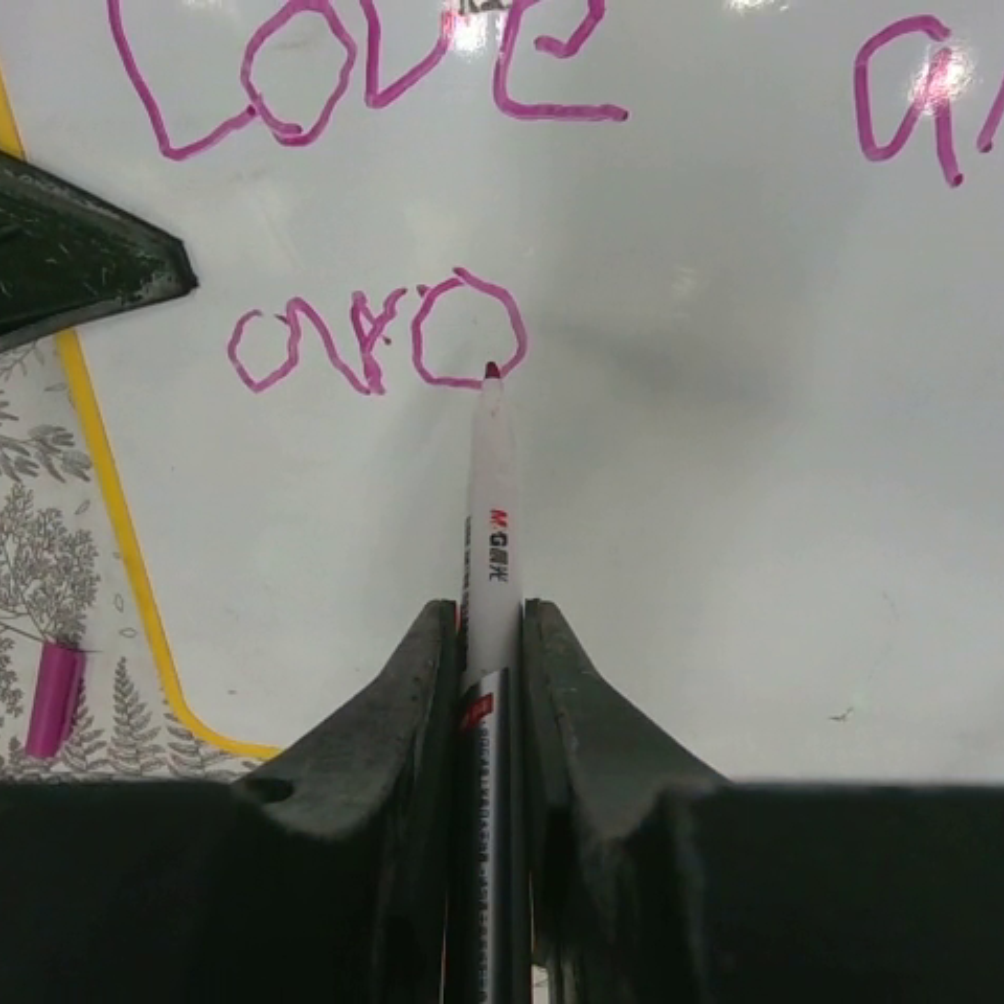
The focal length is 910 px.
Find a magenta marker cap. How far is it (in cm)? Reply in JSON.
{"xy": [65, 659], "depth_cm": 33.9}
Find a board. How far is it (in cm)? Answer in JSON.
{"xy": [896, 266], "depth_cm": 18.2}
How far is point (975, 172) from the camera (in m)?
0.17
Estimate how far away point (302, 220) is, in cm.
19.2
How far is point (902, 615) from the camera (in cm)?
23.9
